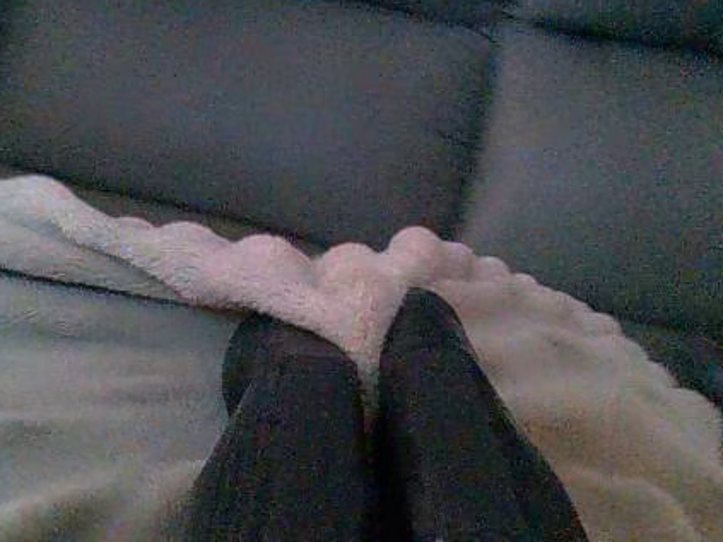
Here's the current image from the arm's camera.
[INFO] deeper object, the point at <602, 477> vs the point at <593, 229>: the point at <593, 229>
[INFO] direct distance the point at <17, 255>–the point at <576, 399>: 94 millimeters
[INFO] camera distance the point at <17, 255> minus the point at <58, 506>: 32 millimeters
